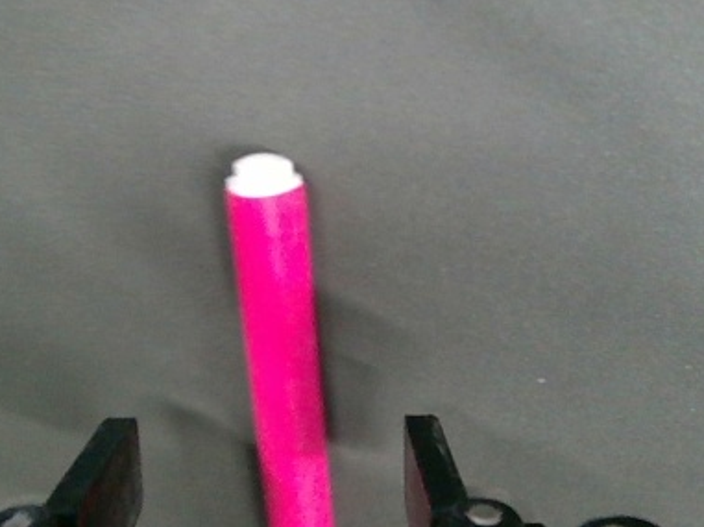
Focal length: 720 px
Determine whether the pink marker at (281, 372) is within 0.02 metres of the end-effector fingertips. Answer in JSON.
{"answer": false}
